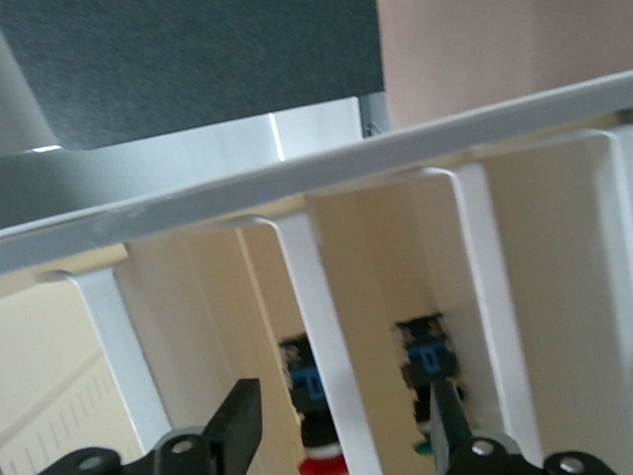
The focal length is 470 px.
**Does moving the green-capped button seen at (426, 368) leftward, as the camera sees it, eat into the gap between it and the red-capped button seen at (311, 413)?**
yes

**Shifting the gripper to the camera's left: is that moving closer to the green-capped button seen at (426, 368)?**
no

